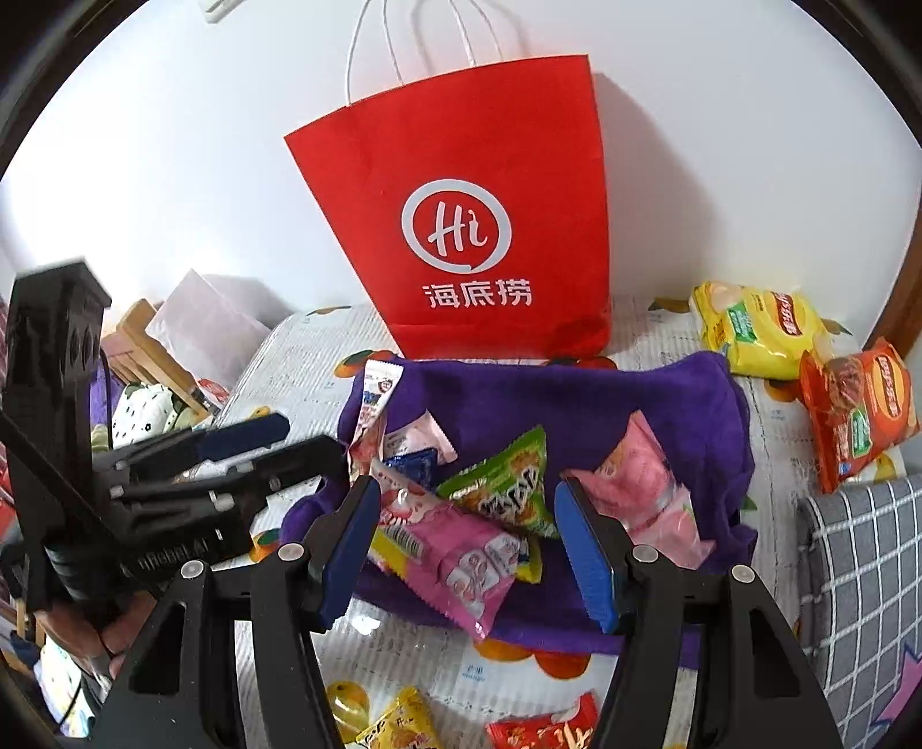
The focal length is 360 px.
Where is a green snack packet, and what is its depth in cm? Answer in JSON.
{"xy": [504, 487], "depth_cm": 20.8}
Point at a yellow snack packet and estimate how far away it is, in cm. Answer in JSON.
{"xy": [763, 331], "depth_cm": 24.7}
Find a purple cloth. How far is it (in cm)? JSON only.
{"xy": [692, 404], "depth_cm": 25.2}
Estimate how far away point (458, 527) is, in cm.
20.1
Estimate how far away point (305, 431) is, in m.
0.370
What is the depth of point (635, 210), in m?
0.298
